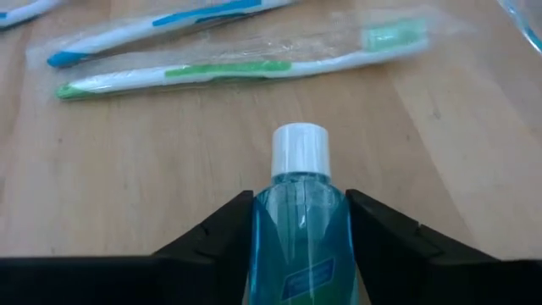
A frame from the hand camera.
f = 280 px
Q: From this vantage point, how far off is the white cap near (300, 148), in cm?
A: 9.5 centimetres
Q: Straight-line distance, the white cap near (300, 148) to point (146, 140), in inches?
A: 2.9 inches
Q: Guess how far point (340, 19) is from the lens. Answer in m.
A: 0.147 metres
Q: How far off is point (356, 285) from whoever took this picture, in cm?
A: 8.9 centimetres
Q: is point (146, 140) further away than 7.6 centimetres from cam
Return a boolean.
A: true
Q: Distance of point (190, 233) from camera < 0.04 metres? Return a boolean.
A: false
